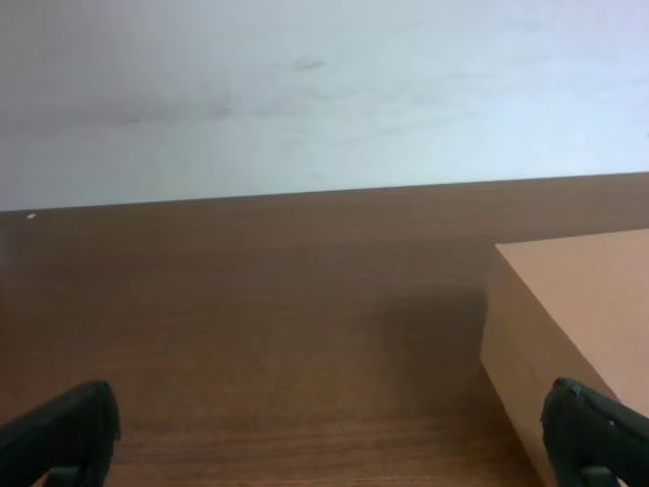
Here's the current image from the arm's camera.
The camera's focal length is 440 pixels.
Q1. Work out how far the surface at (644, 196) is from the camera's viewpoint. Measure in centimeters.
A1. 52.8 cm.

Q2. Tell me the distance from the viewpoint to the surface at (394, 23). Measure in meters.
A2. 0.501 m.

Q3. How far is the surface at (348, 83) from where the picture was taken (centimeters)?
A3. 53.7 cm.

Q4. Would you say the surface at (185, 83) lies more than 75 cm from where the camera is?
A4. No.

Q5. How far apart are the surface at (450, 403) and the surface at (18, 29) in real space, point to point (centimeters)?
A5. 61.0 cm.

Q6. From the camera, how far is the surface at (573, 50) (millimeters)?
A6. 511 mm.

